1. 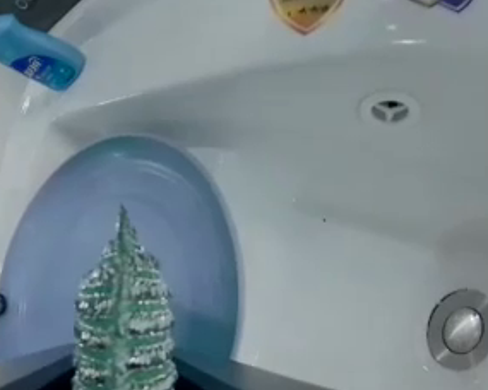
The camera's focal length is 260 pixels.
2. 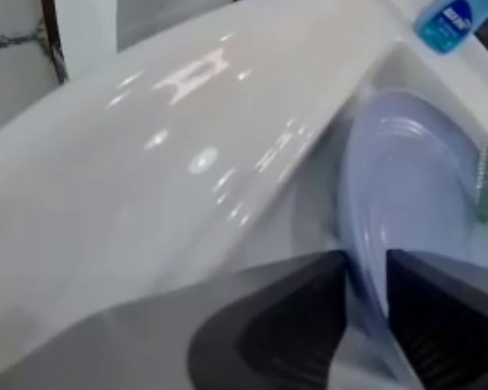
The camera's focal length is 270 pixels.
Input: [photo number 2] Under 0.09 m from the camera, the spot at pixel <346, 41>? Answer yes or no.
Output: No
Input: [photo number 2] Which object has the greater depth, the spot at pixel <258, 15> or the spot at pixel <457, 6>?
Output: The spot at pixel <457, 6> lies farther out.
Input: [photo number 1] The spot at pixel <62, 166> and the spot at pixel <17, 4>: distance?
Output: 0.348 m or so.
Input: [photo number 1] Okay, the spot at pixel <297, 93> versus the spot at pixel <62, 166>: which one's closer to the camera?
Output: The spot at pixel <297, 93> sits closer.
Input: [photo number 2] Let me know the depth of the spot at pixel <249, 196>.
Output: I'd say 0.096 m.
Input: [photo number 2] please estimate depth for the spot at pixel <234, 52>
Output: About 0.097 m.
